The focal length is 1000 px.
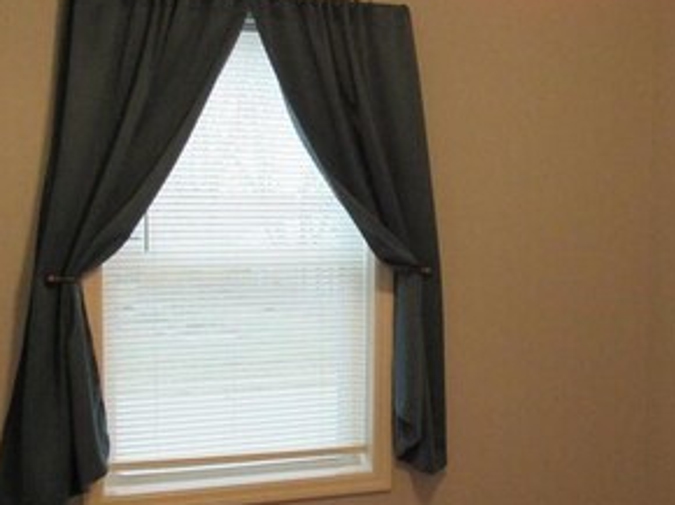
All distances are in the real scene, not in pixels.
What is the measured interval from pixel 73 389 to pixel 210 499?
1.95 ft

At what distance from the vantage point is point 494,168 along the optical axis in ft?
11.8

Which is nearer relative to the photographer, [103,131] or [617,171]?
[103,131]

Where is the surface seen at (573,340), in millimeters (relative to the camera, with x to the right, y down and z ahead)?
(901, 337, 3730)

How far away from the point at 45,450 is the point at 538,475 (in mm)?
1775

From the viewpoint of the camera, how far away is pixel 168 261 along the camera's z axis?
10.8 feet

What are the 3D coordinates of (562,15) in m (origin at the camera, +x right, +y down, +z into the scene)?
(0.83, -0.88, 3.65)

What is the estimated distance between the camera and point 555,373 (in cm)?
371

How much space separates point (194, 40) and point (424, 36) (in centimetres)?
81

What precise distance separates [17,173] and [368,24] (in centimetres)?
122

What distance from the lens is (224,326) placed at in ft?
11.0

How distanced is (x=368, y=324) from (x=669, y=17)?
162 centimetres

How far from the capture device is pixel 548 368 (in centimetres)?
371

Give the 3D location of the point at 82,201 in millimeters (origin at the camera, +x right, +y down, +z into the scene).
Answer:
(-769, -153, 3132)

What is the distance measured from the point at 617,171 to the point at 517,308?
67 centimetres

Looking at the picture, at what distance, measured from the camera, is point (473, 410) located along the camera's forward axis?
11.9ft

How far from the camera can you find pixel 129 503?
3260 mm

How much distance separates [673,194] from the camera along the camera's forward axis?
145 inches

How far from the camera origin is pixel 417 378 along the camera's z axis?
3.41 m

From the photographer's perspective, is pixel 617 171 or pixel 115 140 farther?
pixel 617 171
